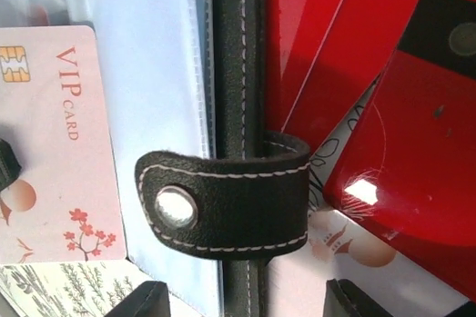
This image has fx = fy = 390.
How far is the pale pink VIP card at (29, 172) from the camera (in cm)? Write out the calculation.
Actual span ≈ 8.4 cm
Edge pixels: (8, 28), (42, 261)
Apparent span = √((42 - 8)² + (261 - 28)²) = 235 px
Distance from the camera = focal length · actual span / apparent span = 390 · 8.4 / 235 = 13.9 cm
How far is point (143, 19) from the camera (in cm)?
9.9
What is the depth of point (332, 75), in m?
0.081
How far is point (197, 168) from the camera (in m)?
0.072
